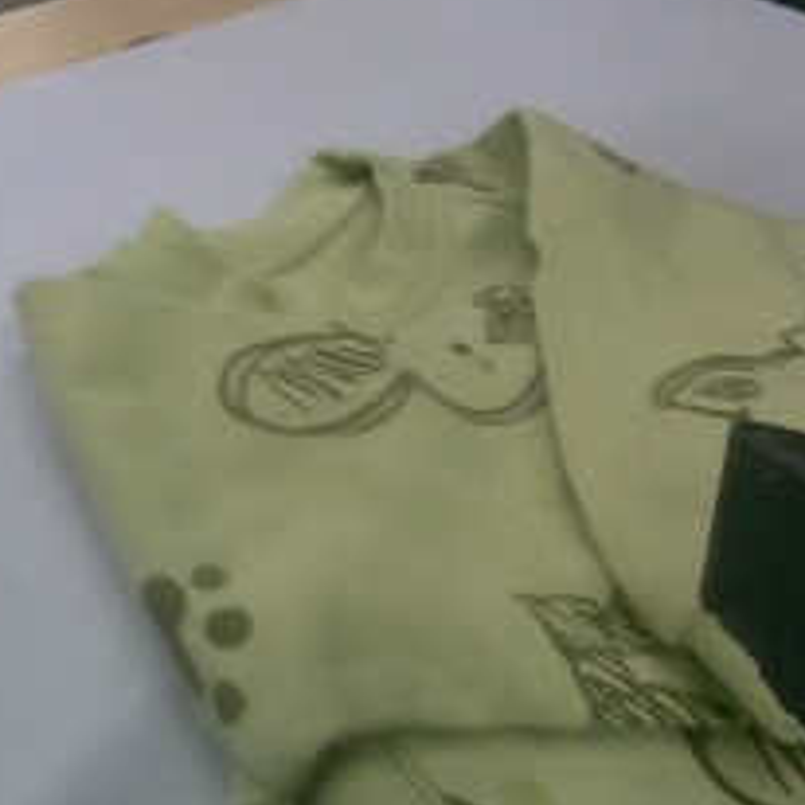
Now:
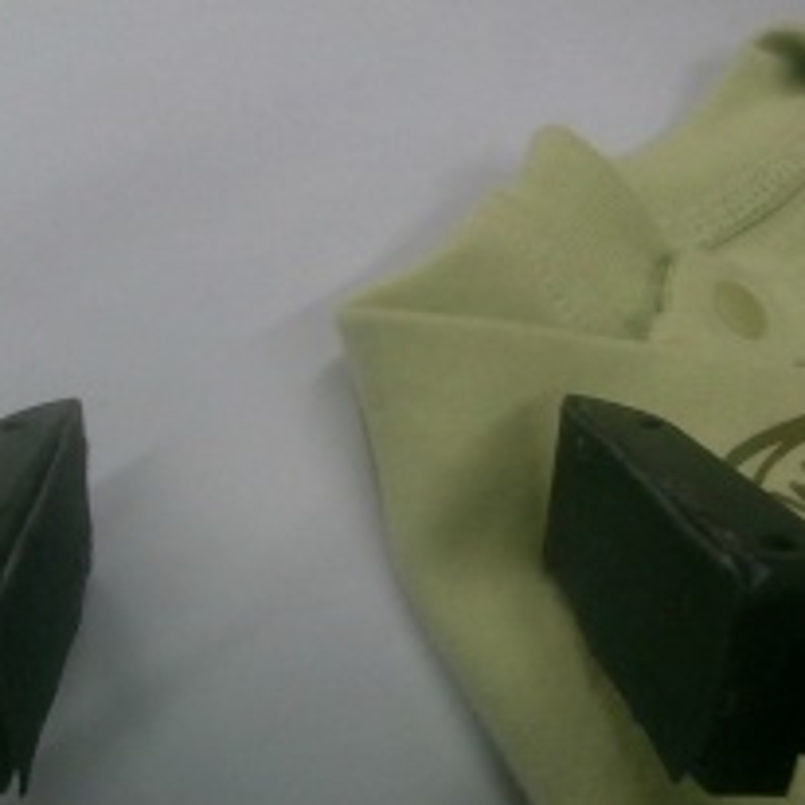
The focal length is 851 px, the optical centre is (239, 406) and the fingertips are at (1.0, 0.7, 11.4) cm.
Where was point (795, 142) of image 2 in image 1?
[328, 212]
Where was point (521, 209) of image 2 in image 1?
[133, 250]
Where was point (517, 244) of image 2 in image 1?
[126, 268]
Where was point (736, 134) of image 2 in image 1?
[296, 210]
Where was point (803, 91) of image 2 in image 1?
[343, 185]
